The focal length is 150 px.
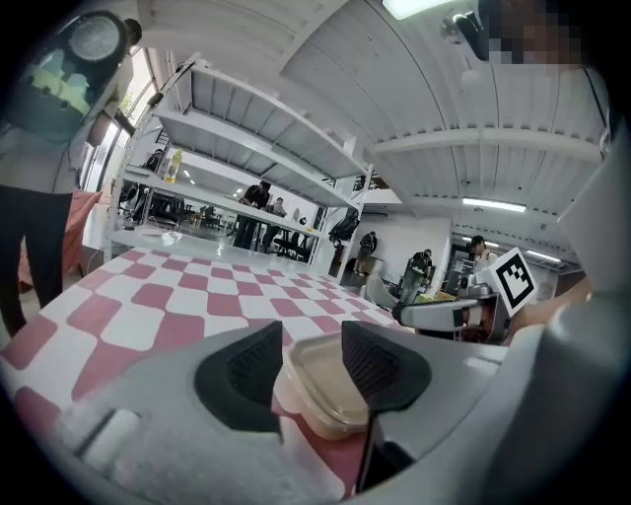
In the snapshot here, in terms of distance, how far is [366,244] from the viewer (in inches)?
204.79

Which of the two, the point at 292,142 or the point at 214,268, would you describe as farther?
the point at 292,142

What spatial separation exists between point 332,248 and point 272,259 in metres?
0.964

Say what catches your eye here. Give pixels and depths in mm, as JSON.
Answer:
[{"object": "white shelving rack", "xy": [246, 148], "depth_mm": 901}]

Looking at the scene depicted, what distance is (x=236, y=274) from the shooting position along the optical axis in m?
0.444

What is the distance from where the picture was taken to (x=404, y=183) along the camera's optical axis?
127.42 inches

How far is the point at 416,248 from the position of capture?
4360 millimetres

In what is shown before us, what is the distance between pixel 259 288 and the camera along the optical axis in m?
0.406

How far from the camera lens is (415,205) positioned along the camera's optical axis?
12.305 ft

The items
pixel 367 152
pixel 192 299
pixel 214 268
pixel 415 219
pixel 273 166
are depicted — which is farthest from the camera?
pixel 415 219

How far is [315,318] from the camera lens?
1.099ft

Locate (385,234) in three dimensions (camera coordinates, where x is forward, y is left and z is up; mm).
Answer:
(5147, -2550, 606)

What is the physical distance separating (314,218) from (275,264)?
3088 millimetres

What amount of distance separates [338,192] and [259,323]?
1.386m

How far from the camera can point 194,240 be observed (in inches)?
43.75

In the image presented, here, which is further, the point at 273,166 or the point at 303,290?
the point at 273,166

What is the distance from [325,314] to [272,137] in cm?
178.6

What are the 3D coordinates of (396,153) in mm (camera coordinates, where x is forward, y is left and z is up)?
(2323, -1544, 1852)
